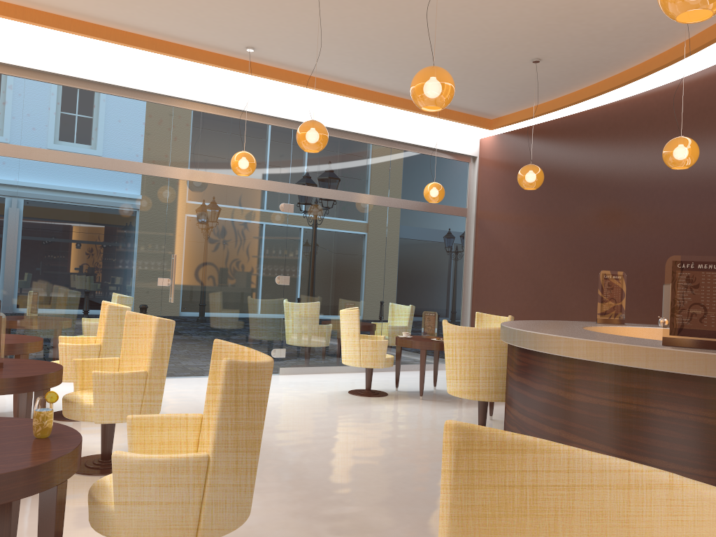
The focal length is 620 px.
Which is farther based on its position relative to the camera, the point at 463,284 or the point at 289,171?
the point at 463,284

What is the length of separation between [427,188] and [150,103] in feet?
12.3

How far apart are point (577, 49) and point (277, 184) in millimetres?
4078

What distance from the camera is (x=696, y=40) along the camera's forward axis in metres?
6.25

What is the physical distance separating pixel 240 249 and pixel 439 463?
14.8 ft

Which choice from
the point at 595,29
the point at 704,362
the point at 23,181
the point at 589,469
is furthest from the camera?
the point at 23,181

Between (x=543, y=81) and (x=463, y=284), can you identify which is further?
(x=463, y=284)

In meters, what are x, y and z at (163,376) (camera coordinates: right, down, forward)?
(-1.31, 0.73, 4.17)

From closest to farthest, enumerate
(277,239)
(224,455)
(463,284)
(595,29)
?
1. (224,455)
2. (595,29)
3. (277,239)
4. (463,284)

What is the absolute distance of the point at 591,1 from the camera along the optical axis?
566 cm

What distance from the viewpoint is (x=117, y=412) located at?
3897 millimetres

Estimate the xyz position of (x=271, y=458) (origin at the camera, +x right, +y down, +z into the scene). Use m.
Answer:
(-0.63, 1.39, 4.53)

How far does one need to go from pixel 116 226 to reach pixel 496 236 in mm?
5571

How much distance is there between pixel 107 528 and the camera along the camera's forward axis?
2229 mm

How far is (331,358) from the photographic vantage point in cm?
892

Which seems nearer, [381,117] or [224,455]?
[224,455]

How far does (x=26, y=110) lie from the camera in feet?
22.7

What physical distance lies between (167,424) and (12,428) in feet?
2.03

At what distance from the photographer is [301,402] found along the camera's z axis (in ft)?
21.9

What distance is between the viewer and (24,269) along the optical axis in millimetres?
6927

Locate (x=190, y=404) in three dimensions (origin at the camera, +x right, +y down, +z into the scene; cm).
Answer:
(-169, 137, 626)

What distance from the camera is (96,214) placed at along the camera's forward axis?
7.31 meters

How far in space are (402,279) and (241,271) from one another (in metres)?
2.59
